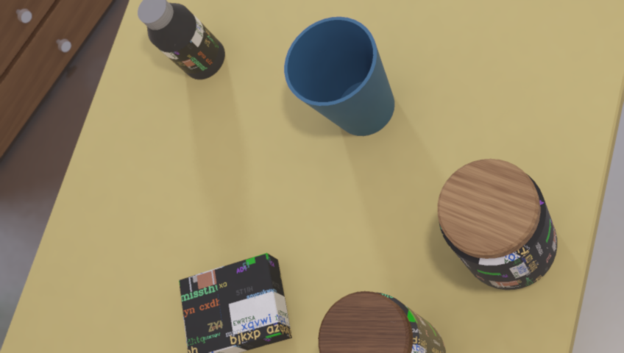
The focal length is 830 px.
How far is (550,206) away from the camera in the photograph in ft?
2.21

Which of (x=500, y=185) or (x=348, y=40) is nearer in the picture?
(x=500, y=185)

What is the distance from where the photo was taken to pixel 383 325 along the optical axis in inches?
22.55

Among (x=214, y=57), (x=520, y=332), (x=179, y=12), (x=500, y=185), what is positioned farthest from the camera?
(x=214, y=57)

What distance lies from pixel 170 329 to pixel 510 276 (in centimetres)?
32.1

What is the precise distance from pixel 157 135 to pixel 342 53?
0.732ft

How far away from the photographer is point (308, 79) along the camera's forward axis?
0.72 m

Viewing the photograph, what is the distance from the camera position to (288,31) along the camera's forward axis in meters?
0.82

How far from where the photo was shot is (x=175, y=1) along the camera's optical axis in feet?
2.92

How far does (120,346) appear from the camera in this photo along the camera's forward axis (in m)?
0.78

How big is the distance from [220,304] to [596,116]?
35.6 cm

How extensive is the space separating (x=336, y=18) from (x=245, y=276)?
23.5cm

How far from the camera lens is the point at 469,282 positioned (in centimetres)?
67.8

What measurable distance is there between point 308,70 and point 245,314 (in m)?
0.22

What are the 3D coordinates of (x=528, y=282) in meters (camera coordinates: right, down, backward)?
(0.168, 0.082, -0.643)

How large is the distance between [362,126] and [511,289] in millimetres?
189

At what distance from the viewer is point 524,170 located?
2.270 feet

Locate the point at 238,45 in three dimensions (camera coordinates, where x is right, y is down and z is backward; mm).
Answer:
(-75, -133, -840)

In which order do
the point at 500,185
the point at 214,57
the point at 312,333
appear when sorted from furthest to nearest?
the point at 214,57
the point at 312,333
the point at 500,185

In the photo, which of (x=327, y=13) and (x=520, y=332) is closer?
(x=520, y=332)

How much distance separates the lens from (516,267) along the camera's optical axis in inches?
23.47

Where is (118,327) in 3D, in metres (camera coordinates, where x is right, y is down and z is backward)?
(-0.183, 0.143, -0.783)

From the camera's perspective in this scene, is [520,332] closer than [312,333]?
Yes
